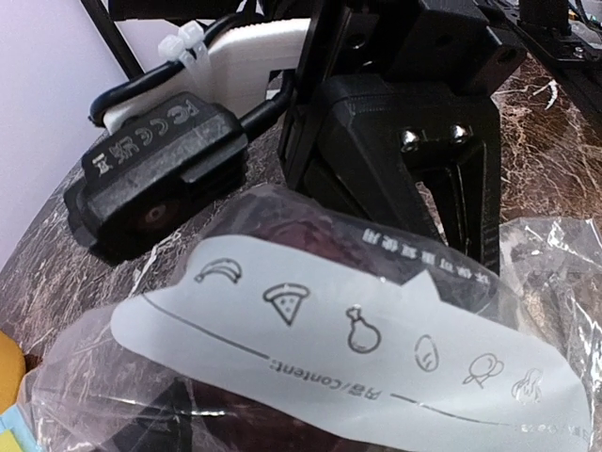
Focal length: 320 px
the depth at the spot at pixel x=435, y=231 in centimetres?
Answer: 8.1
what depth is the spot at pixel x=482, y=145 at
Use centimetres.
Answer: 9.2
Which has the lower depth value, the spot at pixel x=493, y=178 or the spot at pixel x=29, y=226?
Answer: spot at pixel x=493, y=178
